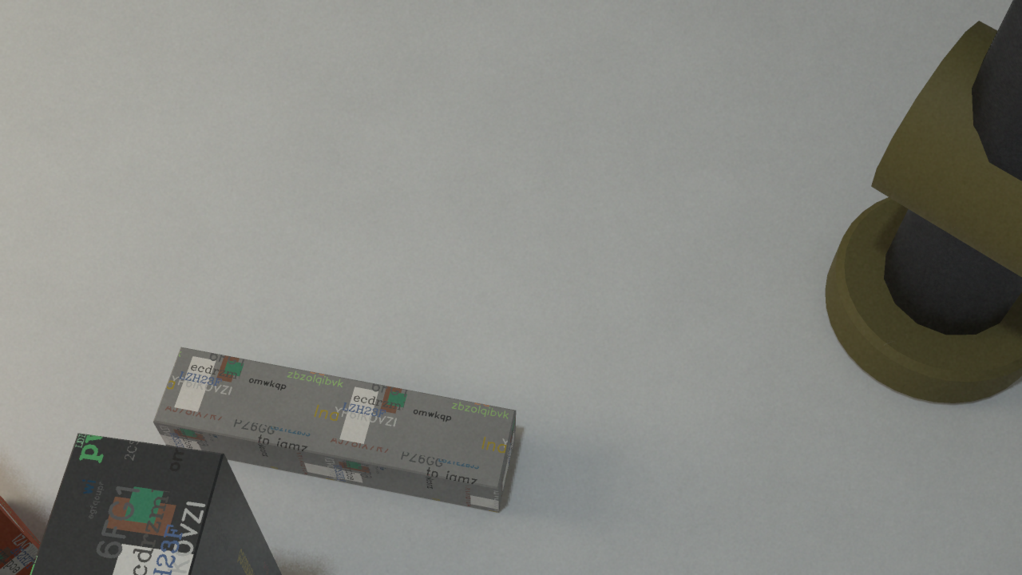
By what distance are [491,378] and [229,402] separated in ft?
0.475

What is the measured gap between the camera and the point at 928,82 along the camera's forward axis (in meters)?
0.595

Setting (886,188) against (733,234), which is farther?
(733,234)

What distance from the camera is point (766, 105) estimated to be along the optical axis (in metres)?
0.824

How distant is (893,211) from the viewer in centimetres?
74.3

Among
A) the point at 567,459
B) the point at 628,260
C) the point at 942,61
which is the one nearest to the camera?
the point at 942,61

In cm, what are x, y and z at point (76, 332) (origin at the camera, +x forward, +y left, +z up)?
(74.0, 24.8, -2.6)

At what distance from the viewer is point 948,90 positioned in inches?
23.32

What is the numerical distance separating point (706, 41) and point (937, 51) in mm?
151

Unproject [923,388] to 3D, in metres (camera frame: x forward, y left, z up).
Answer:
(0.708, -0.225, -0.055)

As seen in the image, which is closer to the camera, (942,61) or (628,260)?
(942,61)

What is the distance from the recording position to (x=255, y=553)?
1.830 ft

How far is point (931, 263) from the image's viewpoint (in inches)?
26.20

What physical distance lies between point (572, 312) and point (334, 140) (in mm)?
190

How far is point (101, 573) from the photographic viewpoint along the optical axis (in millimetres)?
463

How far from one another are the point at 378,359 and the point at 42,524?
7.76 inches

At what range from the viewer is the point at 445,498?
68.5 centimetres
